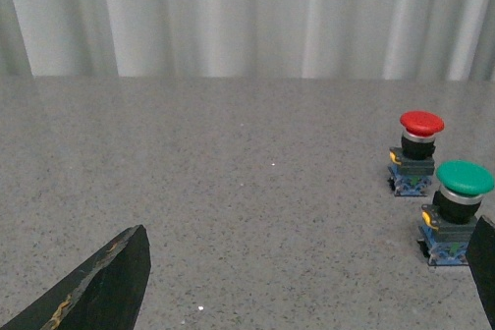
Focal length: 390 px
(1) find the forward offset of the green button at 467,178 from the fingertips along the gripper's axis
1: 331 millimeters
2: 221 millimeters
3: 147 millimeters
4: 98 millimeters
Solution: 3
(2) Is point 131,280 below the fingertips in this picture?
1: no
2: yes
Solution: 2
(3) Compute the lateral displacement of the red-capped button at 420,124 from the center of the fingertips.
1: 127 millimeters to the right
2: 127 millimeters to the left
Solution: 1
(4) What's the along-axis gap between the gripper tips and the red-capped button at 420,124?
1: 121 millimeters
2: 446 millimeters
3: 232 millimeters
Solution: 3
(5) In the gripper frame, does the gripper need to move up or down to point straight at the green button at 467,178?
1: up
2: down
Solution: 2
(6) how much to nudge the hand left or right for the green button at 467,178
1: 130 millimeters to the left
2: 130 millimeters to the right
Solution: 2
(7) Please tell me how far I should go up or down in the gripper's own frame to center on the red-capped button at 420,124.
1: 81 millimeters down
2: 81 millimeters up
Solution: 1
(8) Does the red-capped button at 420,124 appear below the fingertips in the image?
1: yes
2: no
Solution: 2
